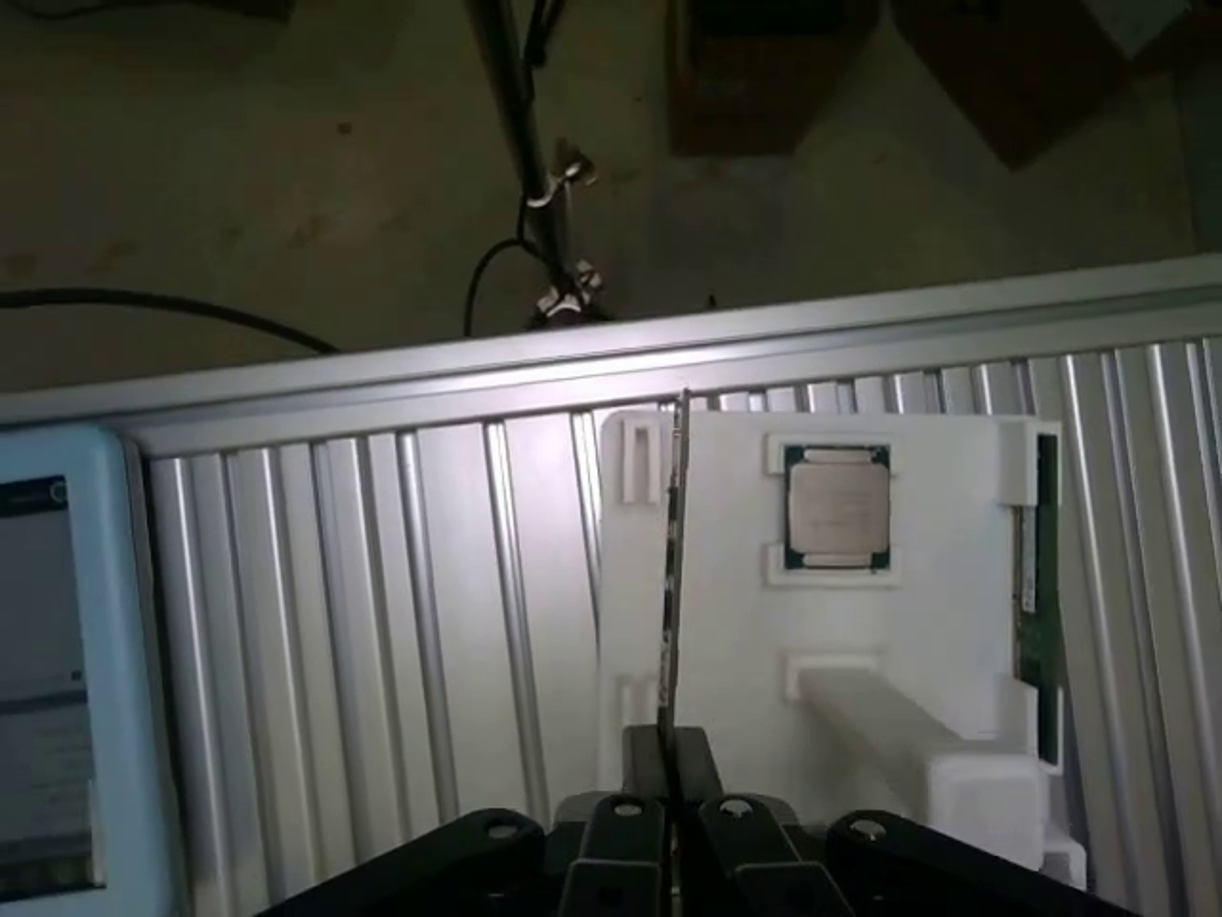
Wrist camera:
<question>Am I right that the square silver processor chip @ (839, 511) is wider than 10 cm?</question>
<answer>no</answer>
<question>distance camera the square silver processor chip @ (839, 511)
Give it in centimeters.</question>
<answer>About 31.6 cm from the camera.</answer>
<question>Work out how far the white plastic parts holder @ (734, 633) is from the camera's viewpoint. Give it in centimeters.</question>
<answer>Somewhere near 32.7 cm.</answer>
